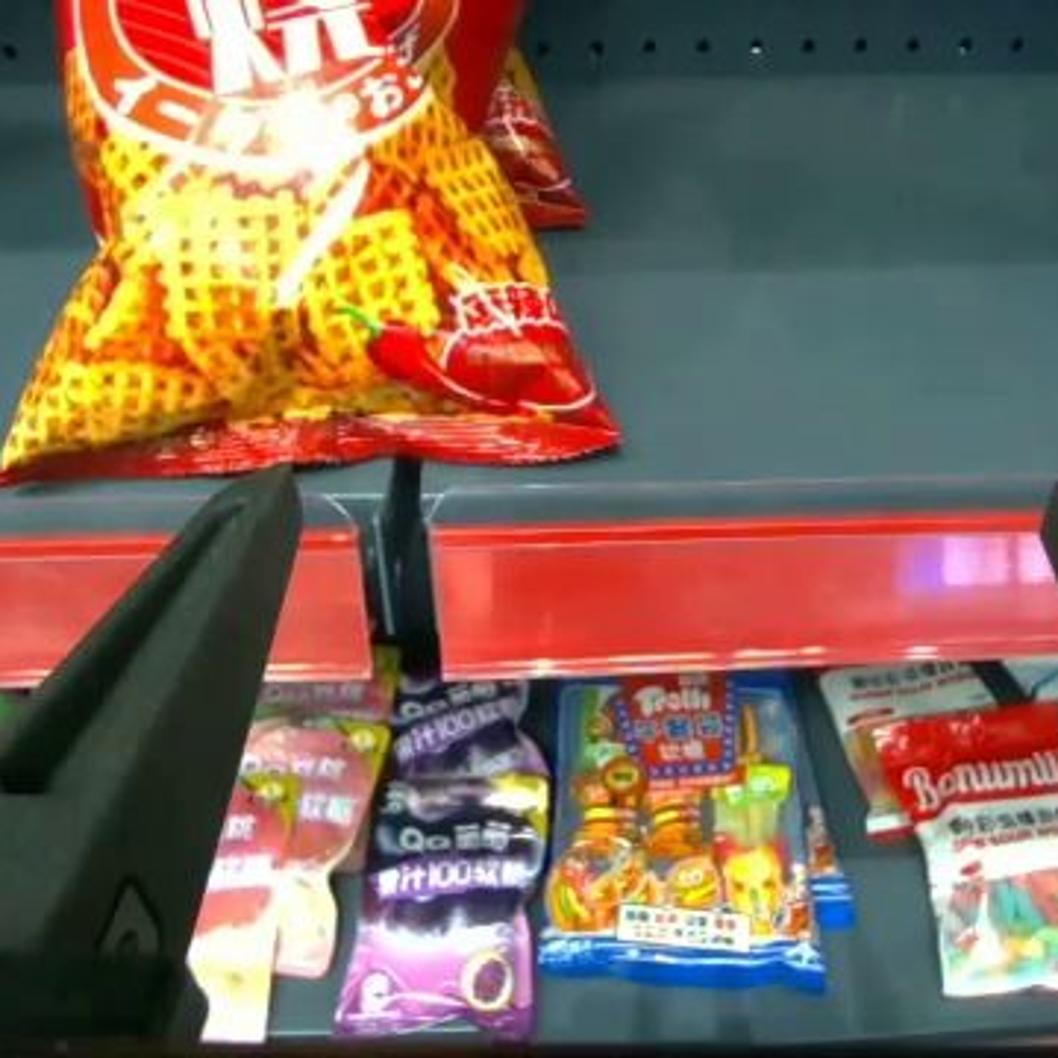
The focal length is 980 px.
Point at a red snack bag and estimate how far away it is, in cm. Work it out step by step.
Pixel: (1030, 936)
Edge pixels: (972, 716), (1047, 985)
Size in pixels = sqrt((1047 - 972)**2 + (985 - 716)**2) = 279 px
Real size ~ 13.8 cm
Distance = focal length * real size / size in pixels = 980 * 13.8 / 279 = 48.5 cm
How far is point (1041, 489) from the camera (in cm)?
22.1
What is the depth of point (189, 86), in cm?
19.3
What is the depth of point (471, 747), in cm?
54.9
